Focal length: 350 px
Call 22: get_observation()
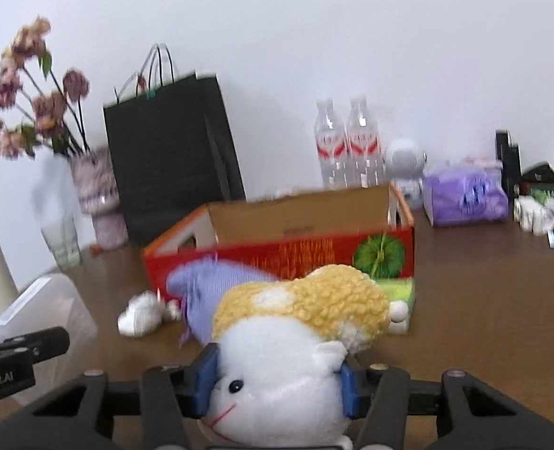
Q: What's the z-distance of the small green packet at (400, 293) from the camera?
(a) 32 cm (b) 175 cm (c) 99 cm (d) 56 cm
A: a
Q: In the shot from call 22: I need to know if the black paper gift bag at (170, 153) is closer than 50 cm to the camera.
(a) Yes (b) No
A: b
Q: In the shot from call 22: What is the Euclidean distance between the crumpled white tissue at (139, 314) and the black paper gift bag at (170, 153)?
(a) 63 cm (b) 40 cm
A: b
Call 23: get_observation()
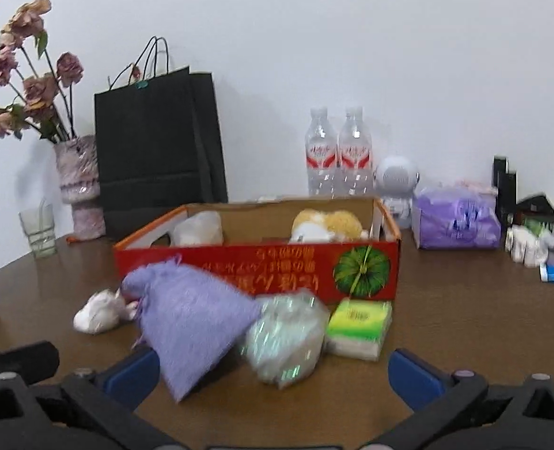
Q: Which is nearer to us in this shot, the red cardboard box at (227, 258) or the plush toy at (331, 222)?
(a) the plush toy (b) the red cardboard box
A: b
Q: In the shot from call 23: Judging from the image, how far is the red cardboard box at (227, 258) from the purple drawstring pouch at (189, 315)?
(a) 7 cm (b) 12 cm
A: b
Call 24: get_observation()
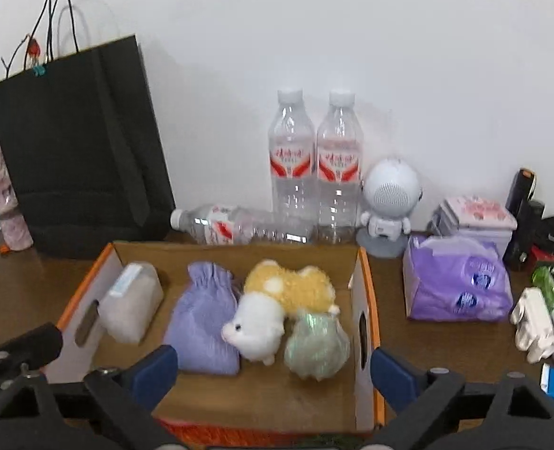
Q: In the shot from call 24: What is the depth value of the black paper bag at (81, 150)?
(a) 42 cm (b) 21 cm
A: a
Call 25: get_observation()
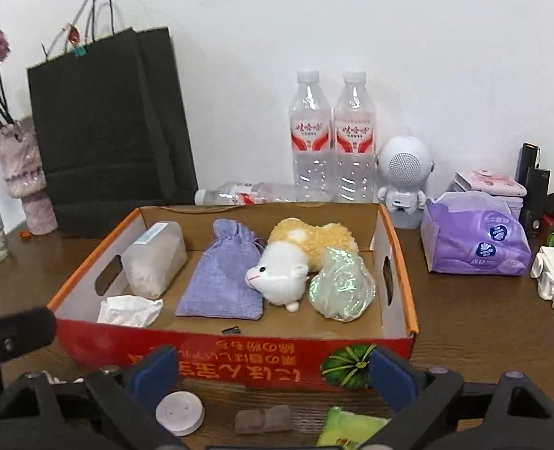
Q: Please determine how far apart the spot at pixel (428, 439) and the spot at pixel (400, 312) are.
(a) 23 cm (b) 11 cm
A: a
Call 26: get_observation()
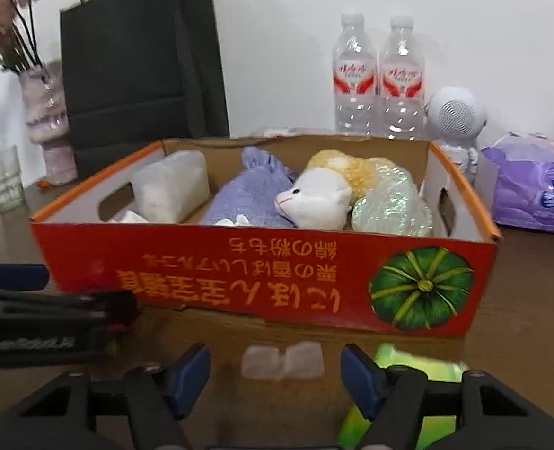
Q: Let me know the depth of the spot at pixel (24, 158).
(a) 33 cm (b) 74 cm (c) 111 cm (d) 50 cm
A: b
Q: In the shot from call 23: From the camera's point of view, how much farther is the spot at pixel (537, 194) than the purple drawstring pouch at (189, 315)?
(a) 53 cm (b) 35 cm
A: b
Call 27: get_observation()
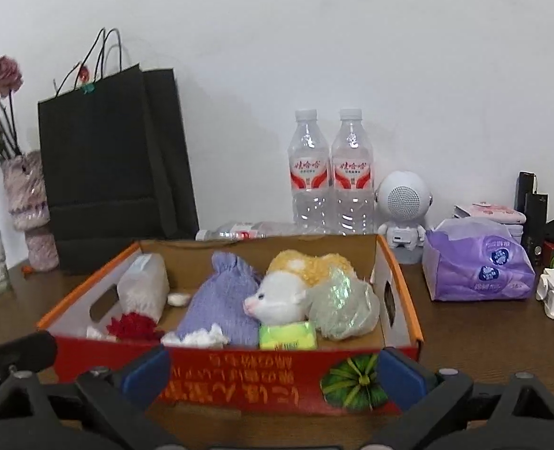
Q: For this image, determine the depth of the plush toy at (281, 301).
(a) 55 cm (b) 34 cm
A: b
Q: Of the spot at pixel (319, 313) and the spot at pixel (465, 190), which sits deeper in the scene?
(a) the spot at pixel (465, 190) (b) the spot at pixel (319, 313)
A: a
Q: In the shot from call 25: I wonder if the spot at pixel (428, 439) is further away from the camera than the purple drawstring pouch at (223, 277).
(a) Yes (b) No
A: b
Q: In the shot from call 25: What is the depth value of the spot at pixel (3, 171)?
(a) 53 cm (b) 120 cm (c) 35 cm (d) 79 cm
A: a
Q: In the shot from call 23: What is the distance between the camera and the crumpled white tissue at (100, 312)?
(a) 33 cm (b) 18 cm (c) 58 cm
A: a
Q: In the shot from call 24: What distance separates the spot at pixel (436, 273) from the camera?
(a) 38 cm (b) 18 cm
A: a
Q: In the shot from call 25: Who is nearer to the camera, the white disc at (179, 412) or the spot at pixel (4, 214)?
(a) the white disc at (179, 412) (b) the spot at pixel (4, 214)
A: a
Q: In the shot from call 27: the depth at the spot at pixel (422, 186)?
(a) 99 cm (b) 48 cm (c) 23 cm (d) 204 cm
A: b
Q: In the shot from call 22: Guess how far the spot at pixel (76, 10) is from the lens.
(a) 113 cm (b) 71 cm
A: b
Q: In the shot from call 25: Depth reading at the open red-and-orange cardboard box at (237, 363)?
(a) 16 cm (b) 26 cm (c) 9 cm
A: b
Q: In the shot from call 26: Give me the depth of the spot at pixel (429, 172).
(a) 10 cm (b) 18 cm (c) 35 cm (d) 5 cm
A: c
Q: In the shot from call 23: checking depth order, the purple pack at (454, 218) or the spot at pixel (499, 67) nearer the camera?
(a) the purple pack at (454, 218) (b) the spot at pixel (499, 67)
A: a
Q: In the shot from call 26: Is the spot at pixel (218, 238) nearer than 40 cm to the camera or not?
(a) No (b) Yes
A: b
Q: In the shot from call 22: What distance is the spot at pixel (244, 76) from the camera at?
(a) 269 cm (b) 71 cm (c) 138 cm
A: b
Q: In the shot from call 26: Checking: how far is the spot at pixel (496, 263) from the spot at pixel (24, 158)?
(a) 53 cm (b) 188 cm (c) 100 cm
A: c
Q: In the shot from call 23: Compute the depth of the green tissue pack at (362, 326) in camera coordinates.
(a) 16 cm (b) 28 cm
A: b
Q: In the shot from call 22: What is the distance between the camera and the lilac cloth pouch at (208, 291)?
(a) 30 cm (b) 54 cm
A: a
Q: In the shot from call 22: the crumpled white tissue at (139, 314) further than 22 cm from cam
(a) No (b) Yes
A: b
